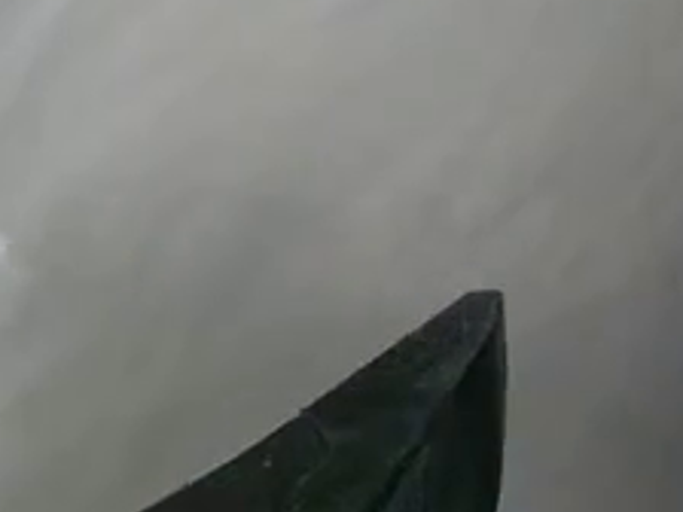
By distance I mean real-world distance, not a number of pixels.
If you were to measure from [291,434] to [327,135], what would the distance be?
0.198 feet

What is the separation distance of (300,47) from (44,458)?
0.183 ft

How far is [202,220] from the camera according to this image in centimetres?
12.6

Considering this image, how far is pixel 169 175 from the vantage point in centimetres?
12.5

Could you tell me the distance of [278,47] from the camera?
12.9 centimetres

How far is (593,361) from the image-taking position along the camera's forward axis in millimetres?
133

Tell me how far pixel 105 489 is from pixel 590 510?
60mm

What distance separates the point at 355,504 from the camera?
2.55 inches

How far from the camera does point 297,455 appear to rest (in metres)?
0.072

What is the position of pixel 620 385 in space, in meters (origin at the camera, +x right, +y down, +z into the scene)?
(0.038, 0.018, 0.133)

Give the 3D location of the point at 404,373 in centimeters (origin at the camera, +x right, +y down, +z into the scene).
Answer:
(0.6, 1.0, 8.4)

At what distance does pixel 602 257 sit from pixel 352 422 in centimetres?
6.9

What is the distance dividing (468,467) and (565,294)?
5.1 cm

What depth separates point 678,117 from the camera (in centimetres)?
13.7

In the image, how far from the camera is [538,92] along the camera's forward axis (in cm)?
13.4

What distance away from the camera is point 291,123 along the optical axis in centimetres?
12.8

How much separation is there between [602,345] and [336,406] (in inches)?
2.54

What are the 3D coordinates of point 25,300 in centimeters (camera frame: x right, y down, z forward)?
(-3.4, 0.4, 12.2)
